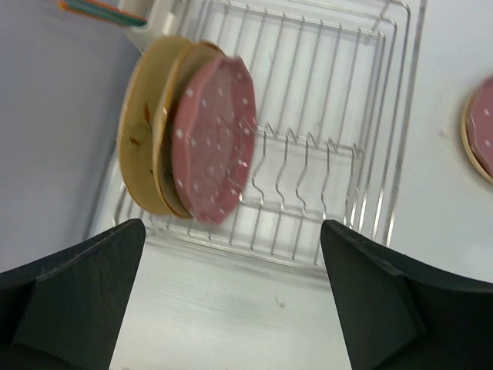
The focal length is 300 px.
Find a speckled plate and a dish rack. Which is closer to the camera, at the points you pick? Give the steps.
Speckled plate: pixel (201, 146), depth ≈ 29.1 cm
Dish rack: pixel (331, 65), depth ≈ 47.5 cm
Comparison: 29.1 < 47.5
Closer: speckled plate
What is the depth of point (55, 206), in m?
0.39
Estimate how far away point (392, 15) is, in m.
0.49
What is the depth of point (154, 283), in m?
0.43
